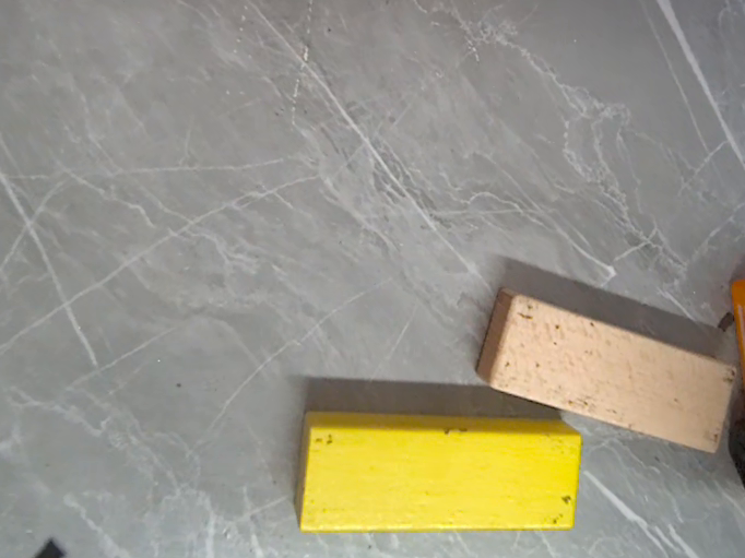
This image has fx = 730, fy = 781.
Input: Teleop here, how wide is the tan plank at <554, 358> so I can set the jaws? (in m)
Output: about 0.029 m
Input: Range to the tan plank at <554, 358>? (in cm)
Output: about 23.8 cm
